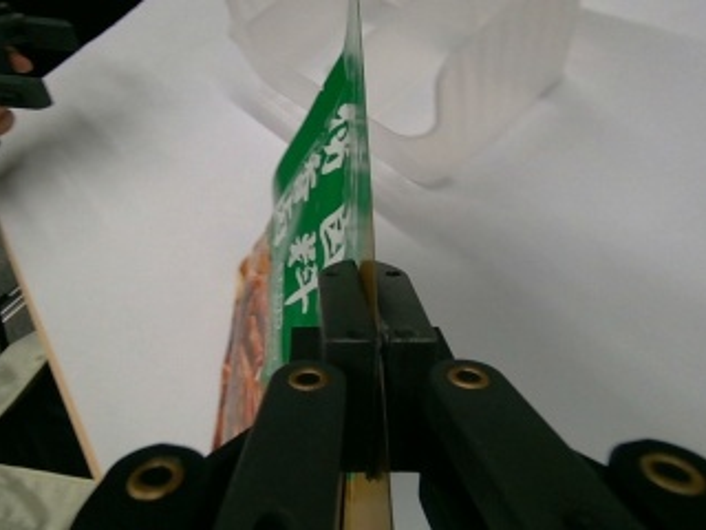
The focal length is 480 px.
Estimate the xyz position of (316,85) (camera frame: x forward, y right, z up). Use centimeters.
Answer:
(30.4, -2.4, 11.5)

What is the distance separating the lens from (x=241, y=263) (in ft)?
1.044

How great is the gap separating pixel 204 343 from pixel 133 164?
0.200 metres

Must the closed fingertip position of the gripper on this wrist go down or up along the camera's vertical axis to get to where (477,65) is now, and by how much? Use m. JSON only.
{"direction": "up", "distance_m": 0.105}

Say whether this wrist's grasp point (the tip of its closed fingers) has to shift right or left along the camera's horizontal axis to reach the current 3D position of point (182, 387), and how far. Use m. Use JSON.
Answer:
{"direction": "left", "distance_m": 0.105}

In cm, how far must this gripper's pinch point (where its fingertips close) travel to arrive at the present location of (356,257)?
1.0

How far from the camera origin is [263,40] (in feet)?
1.174

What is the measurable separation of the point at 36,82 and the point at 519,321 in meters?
0.366

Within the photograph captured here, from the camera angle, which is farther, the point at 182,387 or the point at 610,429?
the point at 182,387

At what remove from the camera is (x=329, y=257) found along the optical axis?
0.519ft

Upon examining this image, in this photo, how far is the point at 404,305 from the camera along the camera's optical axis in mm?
90

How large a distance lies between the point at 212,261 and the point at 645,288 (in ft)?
0.833

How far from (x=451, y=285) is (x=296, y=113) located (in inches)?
7.74

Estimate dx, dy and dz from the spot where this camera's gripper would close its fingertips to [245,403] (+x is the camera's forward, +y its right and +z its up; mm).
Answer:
(140, -58, -67)

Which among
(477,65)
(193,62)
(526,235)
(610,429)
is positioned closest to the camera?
(610,429)

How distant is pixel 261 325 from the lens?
26.7 centimetres

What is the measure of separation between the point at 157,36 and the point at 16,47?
0.151 m

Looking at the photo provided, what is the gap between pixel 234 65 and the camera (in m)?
0.438

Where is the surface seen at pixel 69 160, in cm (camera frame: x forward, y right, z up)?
(43.6, -27.0, 10.0)

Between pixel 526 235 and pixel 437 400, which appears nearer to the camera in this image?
pixel 437 400

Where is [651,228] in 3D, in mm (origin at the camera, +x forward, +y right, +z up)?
(255, 152, 19)

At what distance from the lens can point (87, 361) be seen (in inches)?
12.38

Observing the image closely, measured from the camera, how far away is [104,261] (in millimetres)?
356

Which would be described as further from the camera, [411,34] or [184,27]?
[184,27]

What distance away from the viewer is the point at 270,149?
367 millimetres

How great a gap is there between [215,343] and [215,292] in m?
0.037

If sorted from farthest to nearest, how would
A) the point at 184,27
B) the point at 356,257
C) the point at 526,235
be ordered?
the point at 184,27, the point at 526,235, the point at 356,257
